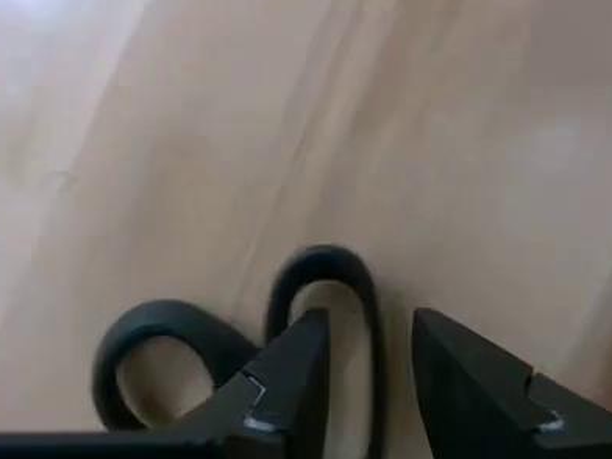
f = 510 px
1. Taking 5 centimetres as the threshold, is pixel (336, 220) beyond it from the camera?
yes
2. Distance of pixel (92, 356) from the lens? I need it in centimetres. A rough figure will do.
approximately 13 centimetres
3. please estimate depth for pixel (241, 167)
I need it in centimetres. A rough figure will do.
approximately 13 centimetres
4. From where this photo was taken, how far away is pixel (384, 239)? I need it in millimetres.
approximately 122 millimetres
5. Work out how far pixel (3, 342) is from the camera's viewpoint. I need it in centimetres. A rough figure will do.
approximately 14 centimetres
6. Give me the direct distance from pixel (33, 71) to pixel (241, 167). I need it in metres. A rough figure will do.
approximately 0.07 metres
